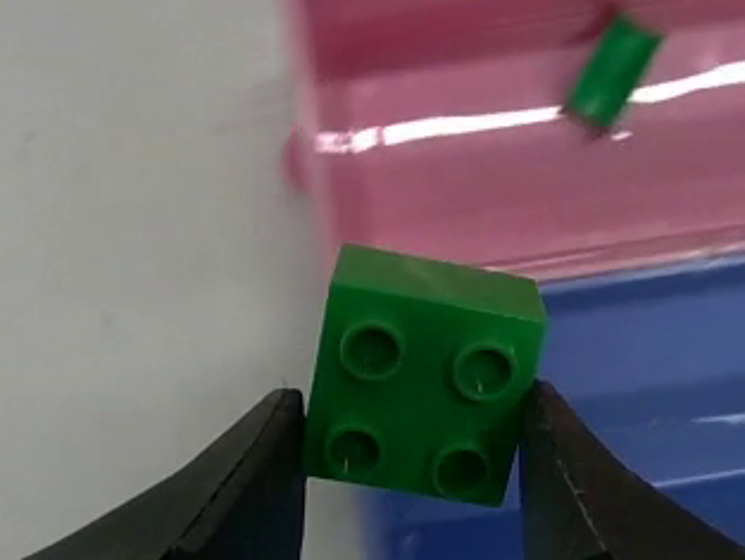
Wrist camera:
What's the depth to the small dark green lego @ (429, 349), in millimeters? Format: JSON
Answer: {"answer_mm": 142}
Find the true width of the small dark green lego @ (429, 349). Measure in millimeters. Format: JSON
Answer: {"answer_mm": 32}
